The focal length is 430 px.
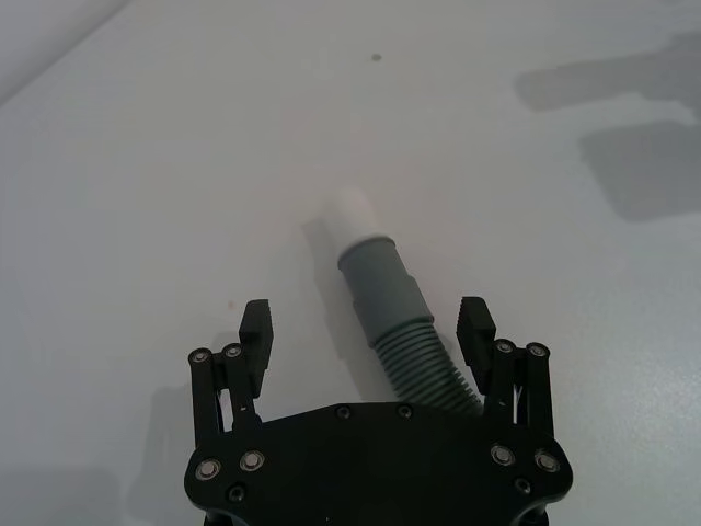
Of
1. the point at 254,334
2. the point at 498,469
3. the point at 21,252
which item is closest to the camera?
the point at 498,469

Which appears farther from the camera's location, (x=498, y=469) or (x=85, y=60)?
(x=85, y=60)

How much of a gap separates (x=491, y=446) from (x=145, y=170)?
8.81 inches

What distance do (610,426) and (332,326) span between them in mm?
125

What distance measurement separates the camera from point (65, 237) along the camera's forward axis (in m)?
0.224

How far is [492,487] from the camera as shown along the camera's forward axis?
0.107 metres

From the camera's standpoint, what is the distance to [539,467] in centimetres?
10.9

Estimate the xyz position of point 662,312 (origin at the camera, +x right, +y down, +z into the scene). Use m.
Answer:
(0.148, 0.023, 0.201)

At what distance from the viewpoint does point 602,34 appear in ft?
1.000

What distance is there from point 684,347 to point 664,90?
0.186m

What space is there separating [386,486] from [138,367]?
137 millimetres

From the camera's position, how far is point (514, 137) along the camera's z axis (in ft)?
0.828

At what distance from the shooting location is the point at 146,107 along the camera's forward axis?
0.860 ft

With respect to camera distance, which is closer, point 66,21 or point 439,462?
point 439,462

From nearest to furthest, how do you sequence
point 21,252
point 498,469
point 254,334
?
point 498,469, point 254,334, point 21,252

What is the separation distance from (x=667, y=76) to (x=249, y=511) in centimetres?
35.7

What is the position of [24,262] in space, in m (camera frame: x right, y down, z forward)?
(-0.166, -0.001, 0.219)

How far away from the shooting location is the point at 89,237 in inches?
8.82

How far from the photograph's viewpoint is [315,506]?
10.3 cm

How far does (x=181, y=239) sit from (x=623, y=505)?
0.227m

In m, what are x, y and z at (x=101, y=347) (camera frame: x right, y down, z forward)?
(-0.115, 0.039, 0.199)

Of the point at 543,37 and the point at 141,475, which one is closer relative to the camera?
the point at 141,475

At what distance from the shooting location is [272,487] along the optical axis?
107mm
